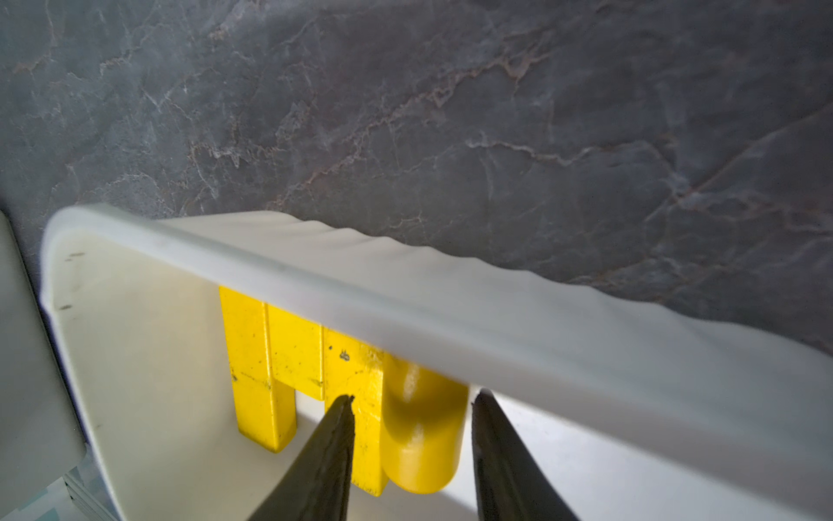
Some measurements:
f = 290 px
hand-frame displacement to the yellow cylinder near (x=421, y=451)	Right by 0.3 cm, down by 0.1 cm, back by 0.9 cm
